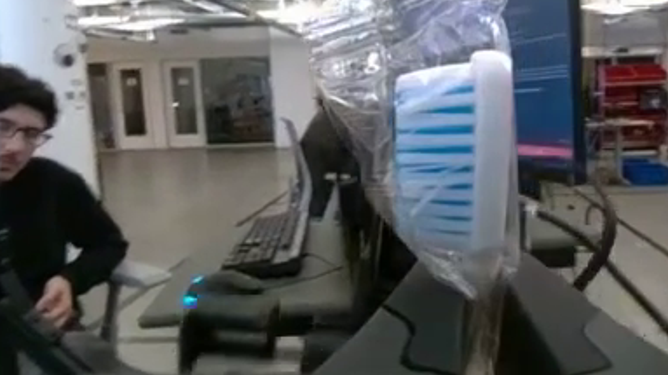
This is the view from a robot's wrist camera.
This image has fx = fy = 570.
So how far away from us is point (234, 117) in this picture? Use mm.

About 5195 millimetres.

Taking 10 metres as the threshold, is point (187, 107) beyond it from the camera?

No.

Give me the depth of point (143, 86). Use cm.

About 510 centimetres.

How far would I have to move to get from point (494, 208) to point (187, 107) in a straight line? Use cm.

About 528 centimetres.

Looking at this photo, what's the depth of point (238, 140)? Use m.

About 5.25 metres.

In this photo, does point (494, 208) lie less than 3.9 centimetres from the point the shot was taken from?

No.

